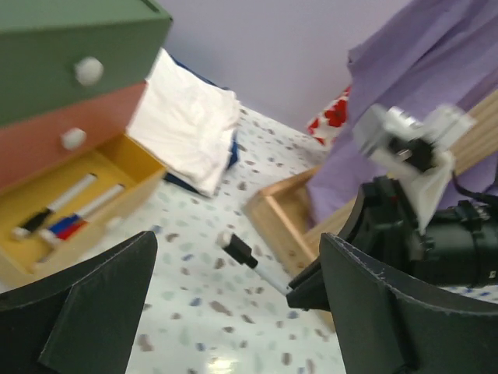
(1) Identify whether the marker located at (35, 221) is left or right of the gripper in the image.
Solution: left
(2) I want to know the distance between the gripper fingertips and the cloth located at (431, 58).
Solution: 0.392 metres
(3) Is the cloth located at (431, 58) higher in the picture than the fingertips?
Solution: yes
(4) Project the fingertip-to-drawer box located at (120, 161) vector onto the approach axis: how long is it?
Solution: 0.211 metres
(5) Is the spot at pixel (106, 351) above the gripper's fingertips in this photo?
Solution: no
